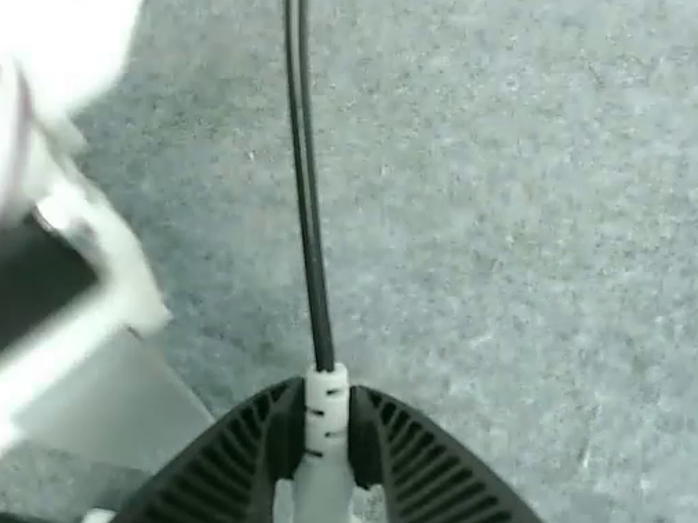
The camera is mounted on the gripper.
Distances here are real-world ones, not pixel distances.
How far is it from the spot at pixel (122, 124) over to the spot at pixel (208, 464)? Tell me briefly.
Answer:
About 266 mm, straight-line.
What is the distance between the camera and the plug near (319, 520)? Answer in a sentence.
Answer:
It's about 120 mm away.
Which has the larger depth value, the spot at pixel (208, 464) or the spot at pixel (316, 392)? Answer in a sentence.
Answer:
The spot at pixel (316, 392) is deeper.
Camera-to-spot at pixel (122, 124) range? Answer in a sentence.
Answer:
It's 323 mm away.
At what distance from the camera does the spot at pixel (157, 177) appear? Tell me briefly.
Answer:
Around 305 mm.
